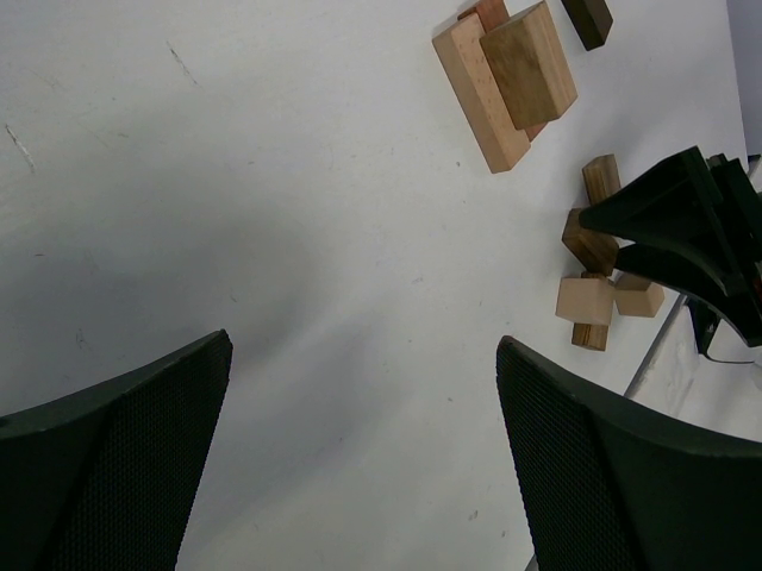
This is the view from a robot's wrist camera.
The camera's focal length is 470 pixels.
**Question:** To slide the tan block @ x=586, y=297 to the nearest side edge of the photo, which way should it move, left or right?
A) left
B) right
**Answer:** B) right

**Question:** Rotate the picture 90 degrees anticlockwise: which edge, top or bottom, is the brown wood block @ x=504, y=143 now closer to?
A) bottom
B) top
**Answer:** B) top

